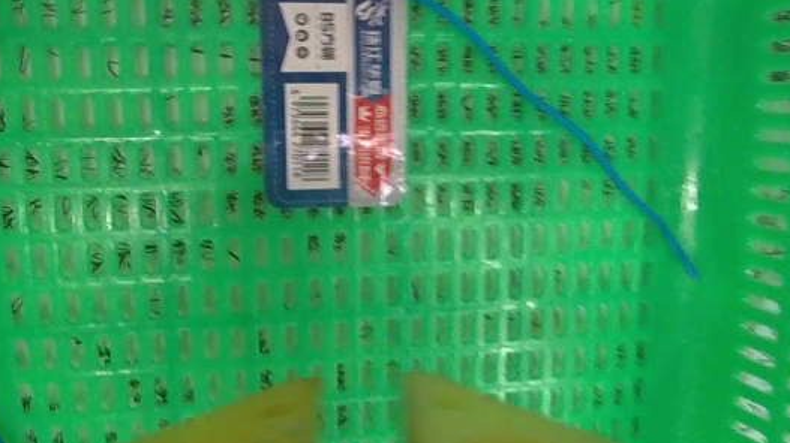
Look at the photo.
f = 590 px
- vertical offset, wrist-cam image, gripper line to the small tag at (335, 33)
A) up 0.04 metres
B) down 0.04 metres
- A
- What distance separates the small tag from the camera?
A) 0.28 metres
B) 0.07 metres
C) 0.03 metres
D) 0.14 metres
- D
